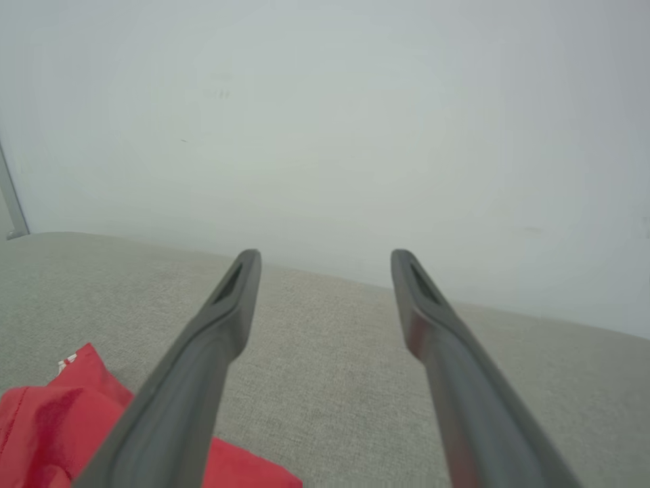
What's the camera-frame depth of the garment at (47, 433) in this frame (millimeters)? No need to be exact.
207 mm
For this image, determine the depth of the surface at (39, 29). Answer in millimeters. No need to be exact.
681 mm
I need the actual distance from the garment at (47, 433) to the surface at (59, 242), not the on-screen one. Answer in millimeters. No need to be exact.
499 mm
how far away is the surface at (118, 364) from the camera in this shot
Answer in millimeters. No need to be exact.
306 mm
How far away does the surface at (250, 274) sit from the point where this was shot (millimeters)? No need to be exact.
94 mm
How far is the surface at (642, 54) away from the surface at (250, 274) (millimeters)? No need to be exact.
596 mm
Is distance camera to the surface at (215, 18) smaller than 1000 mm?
Yes
